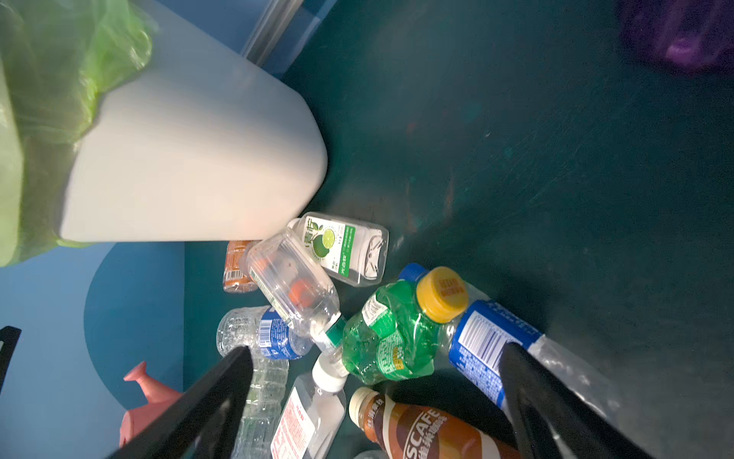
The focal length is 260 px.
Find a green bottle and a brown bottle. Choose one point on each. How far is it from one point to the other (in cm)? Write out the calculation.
Green bottle: pixel (391, 335), depth ≈ 21.2 cm
Brown bottle: pixel (416, 432), depth ≈ 19.9 cm
Offset across the image ≈ 6.7 cm
Depth offset = 21.2 − 19.9 = 1.3 cm
Straight-line distance = √(offset across the image² + depth offset²) = √(6.7² + 1.3²) = 6.8 cm
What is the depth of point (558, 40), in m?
0.211
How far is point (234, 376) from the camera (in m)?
0.086
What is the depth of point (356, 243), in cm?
27.3
